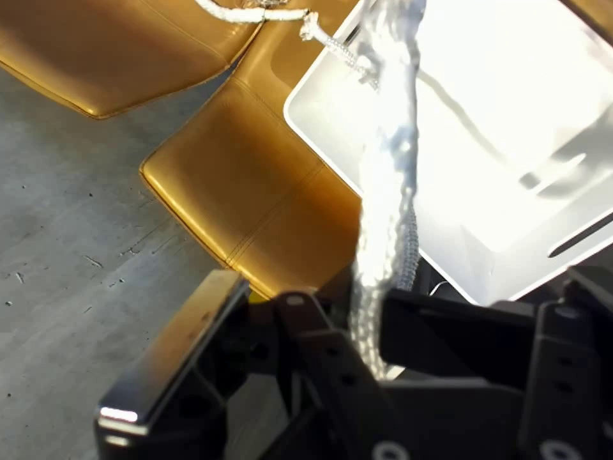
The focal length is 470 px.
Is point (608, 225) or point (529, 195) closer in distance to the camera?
point (608, 225)

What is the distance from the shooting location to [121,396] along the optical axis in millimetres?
86

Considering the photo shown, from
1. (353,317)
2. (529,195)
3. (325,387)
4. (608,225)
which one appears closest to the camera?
(325,387)

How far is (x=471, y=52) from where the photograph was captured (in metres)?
0.649

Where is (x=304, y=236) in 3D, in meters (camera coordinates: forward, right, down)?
(0.693, -0.004, 0.009)

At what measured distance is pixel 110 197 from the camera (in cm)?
69.1

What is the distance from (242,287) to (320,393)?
5.5 cm

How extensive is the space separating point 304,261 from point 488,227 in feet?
0.961

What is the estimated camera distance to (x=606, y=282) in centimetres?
12.6

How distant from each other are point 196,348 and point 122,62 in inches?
25.73

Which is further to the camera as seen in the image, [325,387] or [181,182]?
[181,182]

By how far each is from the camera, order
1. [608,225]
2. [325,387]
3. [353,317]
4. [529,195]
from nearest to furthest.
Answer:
1. [325,387]
2. [353,317]
3. [608,225]
4. [529,195]

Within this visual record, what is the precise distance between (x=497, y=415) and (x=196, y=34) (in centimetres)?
77.0

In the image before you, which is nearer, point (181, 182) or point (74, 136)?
point (181, 182)

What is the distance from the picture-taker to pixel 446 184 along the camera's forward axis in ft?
2.396

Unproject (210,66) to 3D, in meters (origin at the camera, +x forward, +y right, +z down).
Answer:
(0.724, -0.151, -0.255)

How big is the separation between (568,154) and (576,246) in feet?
0.485

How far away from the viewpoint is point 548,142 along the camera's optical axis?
2.149 feet

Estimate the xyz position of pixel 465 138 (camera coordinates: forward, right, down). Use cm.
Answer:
(69.2, 22.9, -13.2)

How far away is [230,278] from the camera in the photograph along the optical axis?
13.7 cm

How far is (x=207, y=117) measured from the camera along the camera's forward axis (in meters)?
0.707

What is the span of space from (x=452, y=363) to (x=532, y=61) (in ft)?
2.018

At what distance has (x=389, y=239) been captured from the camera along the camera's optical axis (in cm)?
13.9
